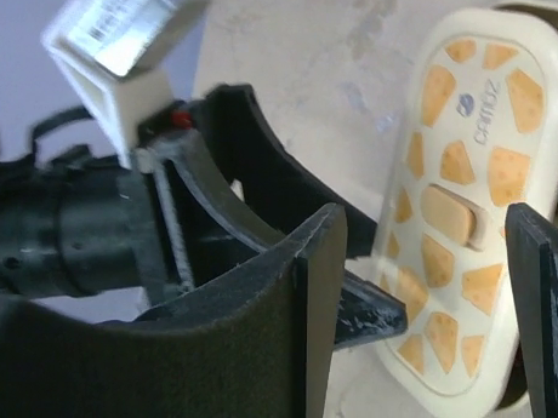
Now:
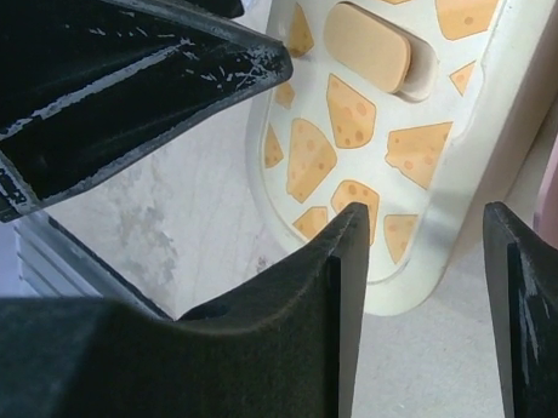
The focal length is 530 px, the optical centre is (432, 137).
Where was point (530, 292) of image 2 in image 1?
on the gripper
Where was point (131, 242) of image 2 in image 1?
hidden
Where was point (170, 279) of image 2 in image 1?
hidden
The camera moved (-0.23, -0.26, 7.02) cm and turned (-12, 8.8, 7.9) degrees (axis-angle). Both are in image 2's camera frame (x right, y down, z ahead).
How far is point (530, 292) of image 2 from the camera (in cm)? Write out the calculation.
Match in image 1: it moves with the camera, so can't triangulate
Estimated depth ≈ 8.4 cm
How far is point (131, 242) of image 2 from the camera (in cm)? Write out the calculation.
Match in image 1: hidden, so can't triangulate
Estimated depth ≈ 40.2 cm
